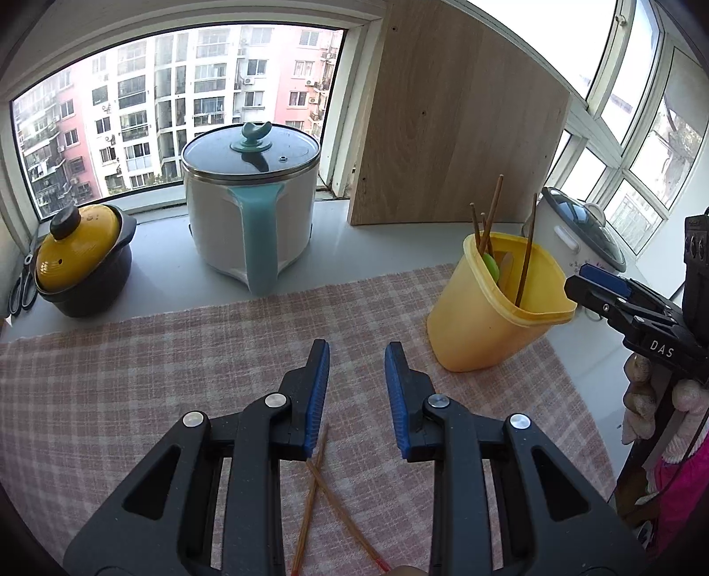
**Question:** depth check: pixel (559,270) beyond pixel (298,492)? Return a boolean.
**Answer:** true

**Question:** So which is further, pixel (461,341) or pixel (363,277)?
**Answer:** pixel (363,277)

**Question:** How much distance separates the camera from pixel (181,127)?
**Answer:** 0.332 meters

